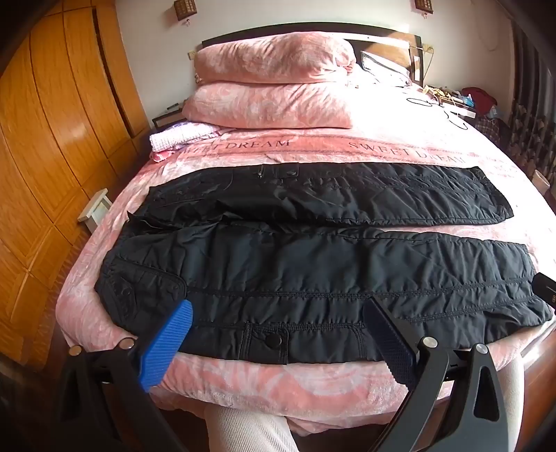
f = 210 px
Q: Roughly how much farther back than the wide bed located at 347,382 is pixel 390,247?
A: About 0.102m.
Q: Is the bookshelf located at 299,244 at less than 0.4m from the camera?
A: Not visible.
